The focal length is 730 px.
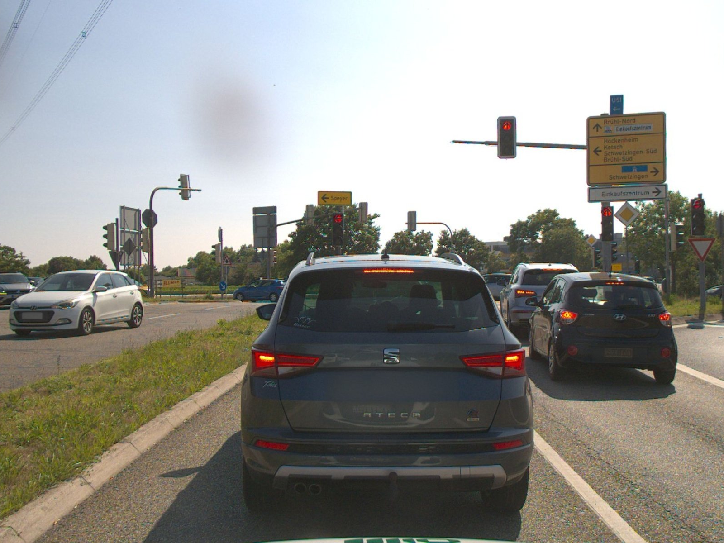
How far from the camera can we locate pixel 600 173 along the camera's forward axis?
80.6 feet

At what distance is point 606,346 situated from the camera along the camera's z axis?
32.0 ft

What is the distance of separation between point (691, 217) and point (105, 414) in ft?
222

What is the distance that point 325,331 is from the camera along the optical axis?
4.05 meters

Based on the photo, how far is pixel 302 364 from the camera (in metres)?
4.02

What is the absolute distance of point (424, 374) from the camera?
13.2 feet

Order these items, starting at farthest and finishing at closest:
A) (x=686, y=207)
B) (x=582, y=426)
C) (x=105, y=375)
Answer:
(x=686, y=207)
(x=105, y=375)
(x=582, y=426)

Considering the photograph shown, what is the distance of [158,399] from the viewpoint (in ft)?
25.1

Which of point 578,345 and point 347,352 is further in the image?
point 578,345

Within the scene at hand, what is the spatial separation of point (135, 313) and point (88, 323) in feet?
7.61

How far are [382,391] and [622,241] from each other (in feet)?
232

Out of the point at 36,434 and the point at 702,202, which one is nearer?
the point at 36,434

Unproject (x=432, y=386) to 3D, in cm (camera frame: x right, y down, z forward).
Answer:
(38, 59, 390)

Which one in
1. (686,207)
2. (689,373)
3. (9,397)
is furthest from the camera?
(686,207)

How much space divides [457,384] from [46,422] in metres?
4.01

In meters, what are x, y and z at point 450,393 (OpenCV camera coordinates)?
(0.48, 0.62, 3.93)

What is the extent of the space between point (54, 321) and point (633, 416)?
1348cm

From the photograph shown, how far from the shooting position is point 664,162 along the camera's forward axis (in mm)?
23912

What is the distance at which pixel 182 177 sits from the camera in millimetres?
40317

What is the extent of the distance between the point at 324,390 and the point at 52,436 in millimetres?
2968

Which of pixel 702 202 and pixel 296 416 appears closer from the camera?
pixel 296 416

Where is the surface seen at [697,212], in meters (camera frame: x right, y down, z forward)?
(30.57, -5.13, 66.58)

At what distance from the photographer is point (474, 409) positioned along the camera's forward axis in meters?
3.94
